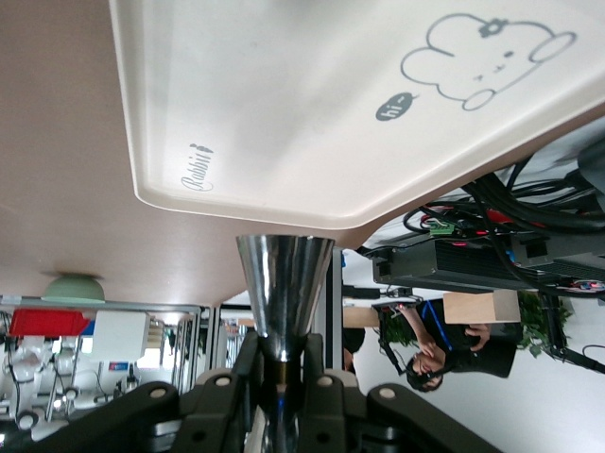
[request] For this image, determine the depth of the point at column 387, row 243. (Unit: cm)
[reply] About 50 centimetres.
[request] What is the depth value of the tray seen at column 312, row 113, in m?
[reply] I'd say 0.21 metres.
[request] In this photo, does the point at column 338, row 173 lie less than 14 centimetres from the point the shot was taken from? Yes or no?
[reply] No
